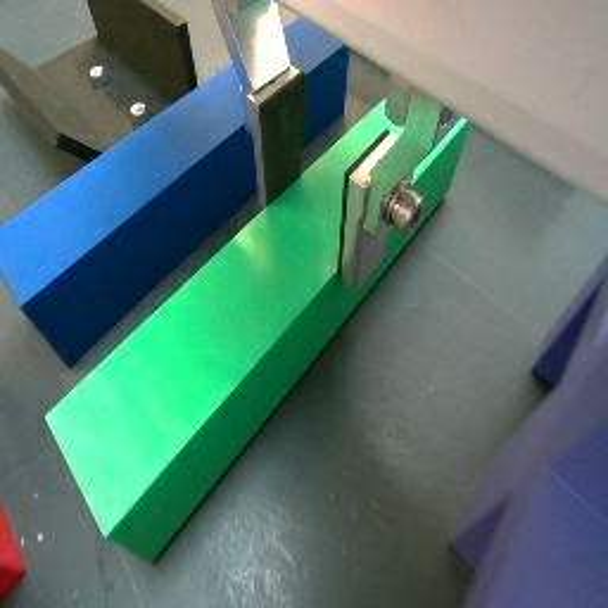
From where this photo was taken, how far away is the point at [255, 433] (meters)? approximately 0.151 m
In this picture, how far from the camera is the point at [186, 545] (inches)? approximately 5.2 in
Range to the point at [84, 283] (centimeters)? approximately 15.2 cm
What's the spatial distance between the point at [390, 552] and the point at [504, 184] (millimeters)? approximately 172 mm
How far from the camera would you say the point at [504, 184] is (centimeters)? approximately 21.7 cm
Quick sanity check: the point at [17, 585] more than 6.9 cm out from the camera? yes
